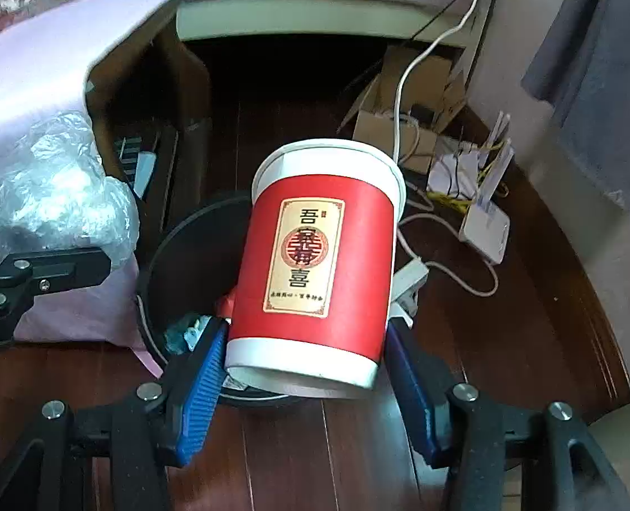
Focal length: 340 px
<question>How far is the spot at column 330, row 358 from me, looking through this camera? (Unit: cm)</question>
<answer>The depth is 9.3 cm.</answer>
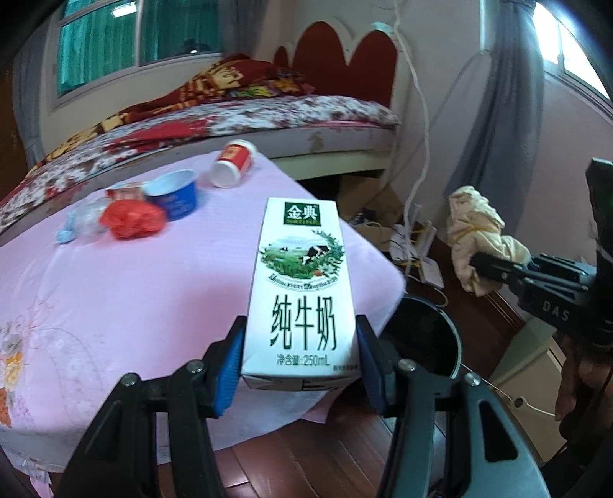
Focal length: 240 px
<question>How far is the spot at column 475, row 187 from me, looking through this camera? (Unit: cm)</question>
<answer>The depth is 57.4 cm.</answer>
